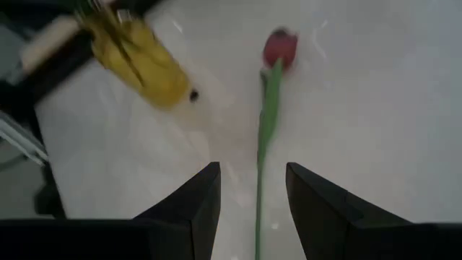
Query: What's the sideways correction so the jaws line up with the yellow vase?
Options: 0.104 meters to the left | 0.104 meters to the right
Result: 0.104 meters to the left
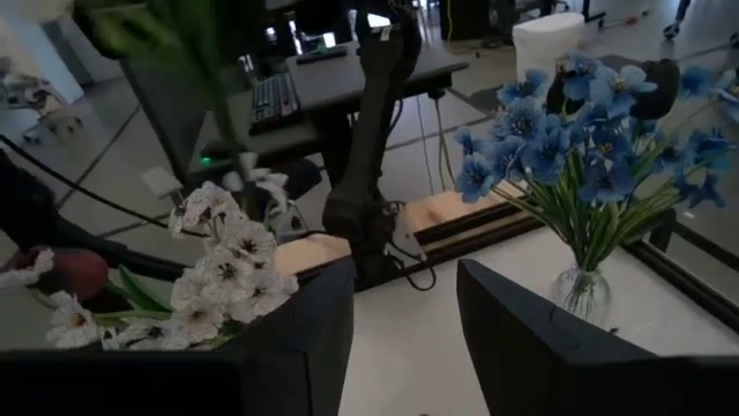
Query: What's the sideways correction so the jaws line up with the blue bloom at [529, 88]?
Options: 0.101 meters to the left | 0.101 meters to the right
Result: 0.101 meters to the right
